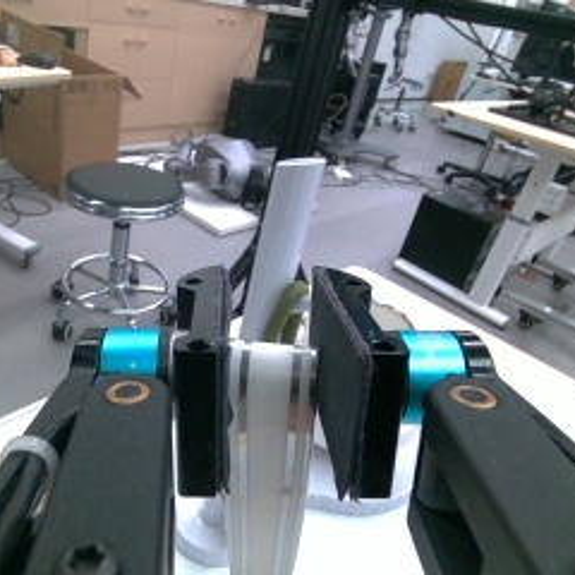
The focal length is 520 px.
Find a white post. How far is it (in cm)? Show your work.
Location: (293, 240)
Edge pixels: (256, 242), (300, 253)
Apparent size = sqrt((300 - 256)**2 + (253 - 242)**2) = 45 px
Physical size ~ 2.0 cm
Depth = focal length * physical size / apparent size = 520 * 2.0 / 45 = 23.1 cm
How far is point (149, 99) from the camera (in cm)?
298.4
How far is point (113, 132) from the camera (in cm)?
220.2
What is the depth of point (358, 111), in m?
3.751
